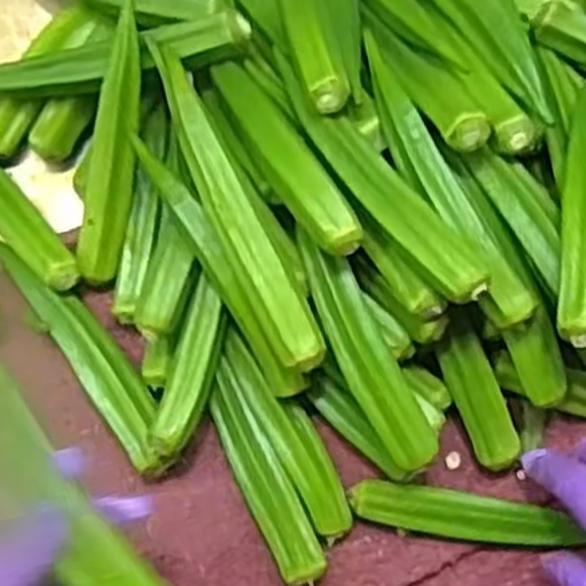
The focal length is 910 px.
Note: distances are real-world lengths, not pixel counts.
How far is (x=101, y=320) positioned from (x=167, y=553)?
118mm

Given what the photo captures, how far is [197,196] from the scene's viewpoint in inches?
16.48

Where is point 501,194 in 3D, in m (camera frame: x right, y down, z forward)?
(0.094, -0.044, 0.409)

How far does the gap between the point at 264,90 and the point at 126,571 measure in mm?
232

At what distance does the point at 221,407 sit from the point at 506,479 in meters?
0.144

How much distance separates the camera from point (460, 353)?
1.397ft

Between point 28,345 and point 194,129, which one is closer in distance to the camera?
point 194,129

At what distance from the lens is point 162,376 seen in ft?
1.439

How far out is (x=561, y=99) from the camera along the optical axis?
0.432 m

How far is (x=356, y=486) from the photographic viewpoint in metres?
0.430

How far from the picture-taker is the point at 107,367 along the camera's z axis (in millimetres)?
435

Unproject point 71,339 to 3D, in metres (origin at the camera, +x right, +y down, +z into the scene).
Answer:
(-0.106, 0.022, 0.438)

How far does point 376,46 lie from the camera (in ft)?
1.425

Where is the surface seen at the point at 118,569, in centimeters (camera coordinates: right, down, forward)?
(-6.2, 9.9, 32.5)

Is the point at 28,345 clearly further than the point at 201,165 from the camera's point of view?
Yes

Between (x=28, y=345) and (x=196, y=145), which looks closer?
(x=196, y=145)

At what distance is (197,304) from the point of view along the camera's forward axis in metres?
0.434

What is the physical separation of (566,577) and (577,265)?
5.50 inches

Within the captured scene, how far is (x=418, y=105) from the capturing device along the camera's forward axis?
1.348 feet

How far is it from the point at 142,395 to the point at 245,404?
0.049m

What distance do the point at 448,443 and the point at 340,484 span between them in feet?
0.200
